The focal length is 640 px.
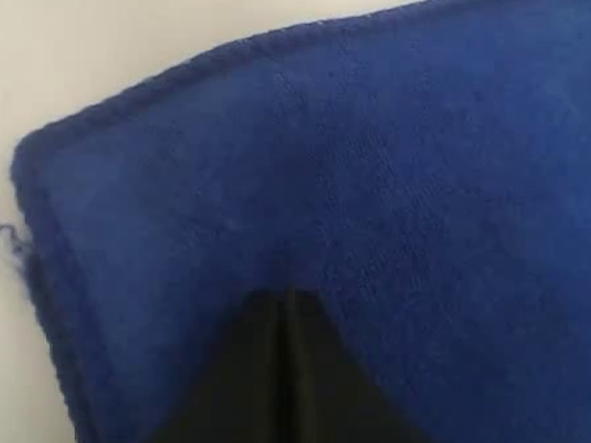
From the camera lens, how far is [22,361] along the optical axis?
0.120m

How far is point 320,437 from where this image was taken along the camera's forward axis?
0.245 ft

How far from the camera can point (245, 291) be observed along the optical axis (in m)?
0.128

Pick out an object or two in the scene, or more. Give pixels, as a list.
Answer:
- cloth (444, 144)

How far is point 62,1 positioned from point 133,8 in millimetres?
15

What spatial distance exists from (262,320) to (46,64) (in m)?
0.076

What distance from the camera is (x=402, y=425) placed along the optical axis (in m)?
0.078

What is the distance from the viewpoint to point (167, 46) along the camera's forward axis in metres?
0.143

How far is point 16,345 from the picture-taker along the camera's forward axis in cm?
12.0

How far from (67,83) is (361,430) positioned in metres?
0.097

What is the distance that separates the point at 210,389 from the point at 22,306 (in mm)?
55

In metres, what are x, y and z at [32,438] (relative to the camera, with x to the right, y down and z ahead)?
(-0.047, 0.038, 0.117)

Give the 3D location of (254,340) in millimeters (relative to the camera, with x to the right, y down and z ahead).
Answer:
(-6, 18, 98)

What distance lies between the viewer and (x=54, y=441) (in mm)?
118

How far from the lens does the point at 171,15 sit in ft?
0.479
